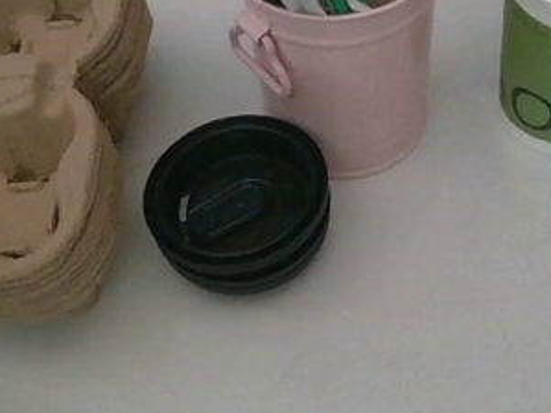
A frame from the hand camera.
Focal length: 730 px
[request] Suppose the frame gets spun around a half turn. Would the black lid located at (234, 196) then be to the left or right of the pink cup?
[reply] Right.
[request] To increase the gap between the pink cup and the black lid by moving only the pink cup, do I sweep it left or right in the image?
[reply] Right.
